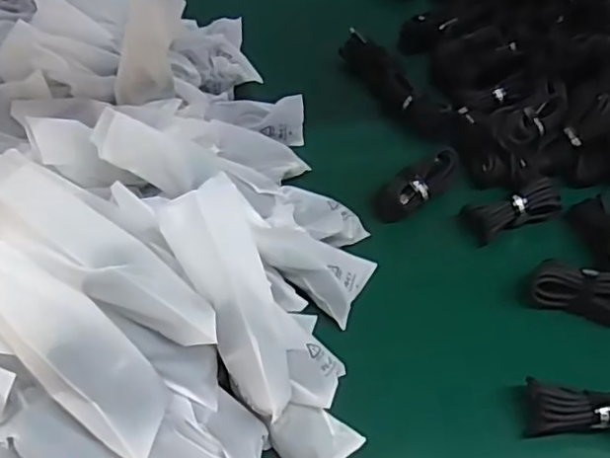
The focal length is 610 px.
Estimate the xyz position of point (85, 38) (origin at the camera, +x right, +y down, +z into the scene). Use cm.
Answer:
(-20.4, -17.7, 56.4)

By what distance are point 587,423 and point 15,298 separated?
0.355m

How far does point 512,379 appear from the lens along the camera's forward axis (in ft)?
1.469

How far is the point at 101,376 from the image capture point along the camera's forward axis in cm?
35.0

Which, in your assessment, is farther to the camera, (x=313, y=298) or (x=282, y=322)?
(x=313, y=298)

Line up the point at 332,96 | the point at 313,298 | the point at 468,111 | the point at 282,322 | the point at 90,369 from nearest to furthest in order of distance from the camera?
the point at 90,369
the point at 282,322
the point at 313,298
the point at 468,111
the point at 332,96

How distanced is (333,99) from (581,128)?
236 millimetres

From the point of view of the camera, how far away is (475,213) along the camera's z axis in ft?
1.650

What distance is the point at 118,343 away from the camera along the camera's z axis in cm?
35.9

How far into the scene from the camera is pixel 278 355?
38.5 cm

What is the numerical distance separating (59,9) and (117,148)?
23.6 cm

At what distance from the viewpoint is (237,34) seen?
0.684 meters

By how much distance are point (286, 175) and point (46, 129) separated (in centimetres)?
19.9

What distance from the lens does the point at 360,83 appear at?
0.625m

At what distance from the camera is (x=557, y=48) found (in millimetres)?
569

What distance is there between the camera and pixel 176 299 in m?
0.364

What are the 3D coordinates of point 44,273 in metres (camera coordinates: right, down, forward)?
(-0.153, 0.026, 0.356)

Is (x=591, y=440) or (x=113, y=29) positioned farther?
(x=113, y=29)

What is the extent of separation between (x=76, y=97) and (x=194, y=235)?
217mm

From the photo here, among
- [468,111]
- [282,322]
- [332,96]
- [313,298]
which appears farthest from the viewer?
[332,96]

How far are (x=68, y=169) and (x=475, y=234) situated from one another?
0.324 m

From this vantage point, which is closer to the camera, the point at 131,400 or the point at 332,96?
the point at 131,400

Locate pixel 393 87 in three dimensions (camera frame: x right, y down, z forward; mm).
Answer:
(86, -138, 590)
